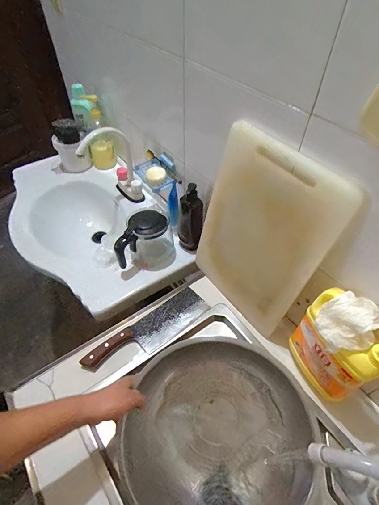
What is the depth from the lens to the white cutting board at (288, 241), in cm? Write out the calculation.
Edge pixels: (351, 181), (254, 327)
Actual span across the line of sight ≈ 36.9 cm
Span in pixels = √((351 − 254)² + (327 − 181)²) = 175 px
Focal length ≈ 290 px
Distance from the camera = focal length × actual span / span in pixels = 290 × 36.9 / 175 = 61.1 cm
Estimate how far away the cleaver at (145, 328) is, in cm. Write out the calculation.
Edge pixels: (90, 371), (201, 297)
Actual span across the line of sight ≈ 31.2 cm
Span in pixels = √((201 − 90)² + (371 − 297)²) = 133 px
Distance from the camera = focal length × actual span / span in pixels = 290 × 31.2 / 133 = 68.0 cm
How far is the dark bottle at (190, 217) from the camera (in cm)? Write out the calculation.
Edge pixels: (193, 182), (188, 252)
Actual span across the line of sight ≈ 19.4 cm
Span in pixels = √((193 − 188)² + (252 − 182)²) = 70 px
Distance from the camera = focal length × actual span / span in pixels = 290 × 19.4 / 70 = 80.4 cm
